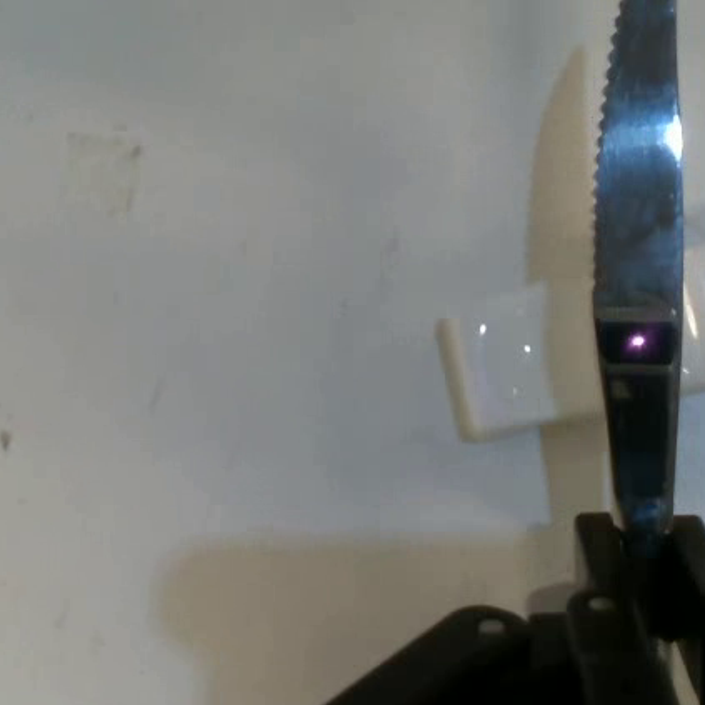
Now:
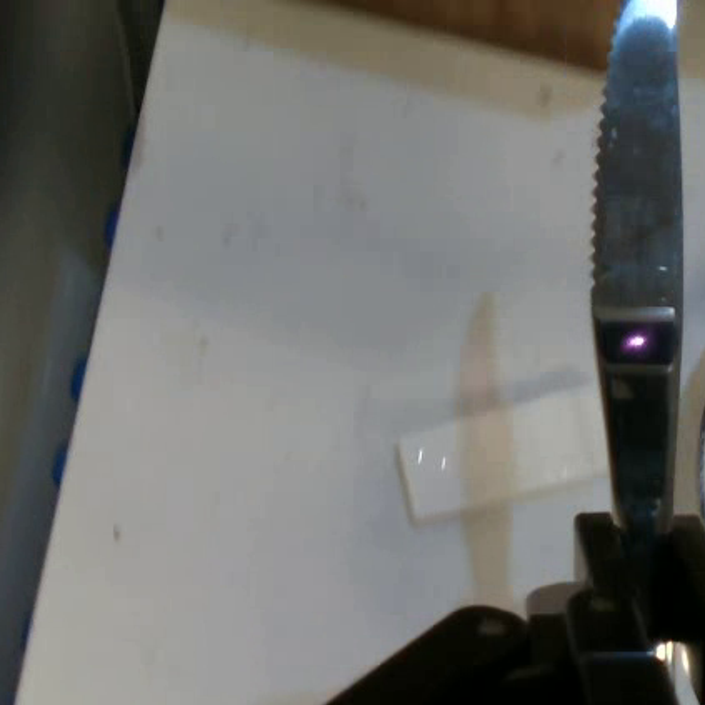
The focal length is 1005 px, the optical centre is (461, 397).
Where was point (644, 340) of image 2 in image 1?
moved
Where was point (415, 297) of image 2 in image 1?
[468, 87]
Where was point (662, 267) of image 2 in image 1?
moved
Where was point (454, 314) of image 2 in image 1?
[528, 114]
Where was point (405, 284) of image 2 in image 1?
[452, 65]
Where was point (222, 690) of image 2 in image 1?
[170, 680]
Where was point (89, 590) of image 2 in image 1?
out of view
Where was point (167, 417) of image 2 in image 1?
[80, 266]
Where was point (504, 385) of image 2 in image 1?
hidden
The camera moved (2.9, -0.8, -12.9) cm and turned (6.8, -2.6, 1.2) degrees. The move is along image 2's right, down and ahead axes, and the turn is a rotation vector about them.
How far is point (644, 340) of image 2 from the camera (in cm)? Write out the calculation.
Same point in image 1: it moved, so can't triangulate
Depth: about 15.1 cm
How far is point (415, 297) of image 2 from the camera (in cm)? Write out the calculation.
Same point in image 1: (468, 87)
Lens distortion: small
Corrected for the turn = (468, 87) rotated by (-6.8, 2.6, -1.2) degrees = (508, 213)
Shift in x = 508 - 415 = 93 px
Pixels from centre = 508 - 461 = 47 px
Depth = (focal length * move right - pixels from centre * move ahead) / shift = (1005 * 2.9 - 47 * (-12.9)) / 93 = (2914.5 - (-606.3)) / 93 = 3520.8 / 93 = 37.9 cm
